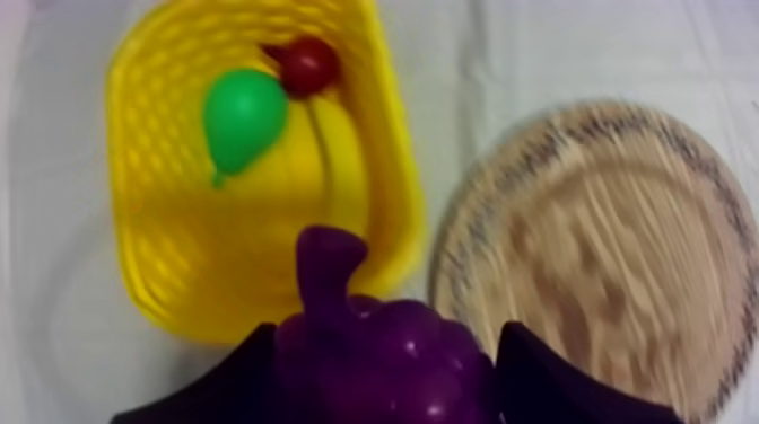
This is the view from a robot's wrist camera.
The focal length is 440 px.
[request] Measure the width of the small red fruit from the image.
A: 4.9 cm B: 10.6 cm C: 2.3 cm D: 22.7 cm
[reply] A
[request] What's the camera's distance to the green pear?
A: 45.1 cm B: 63.8 cm C: 31.9 cm
[reply] C
[request] I need the actual distance from the small red fruit at pixel [308, 64] to the yellow banana at pixel [326, 158], not the on-screen one.
A: 4.3 cm B: 7.9 cm
[reply] B
[request] How much is the distance from the green pear at pixel [243, 112] to the basket at pixel [260, 248]?
A: 46.3 cm B: 94.2 cm C: 11.2 cm D: 22.8 cm
[reply] C
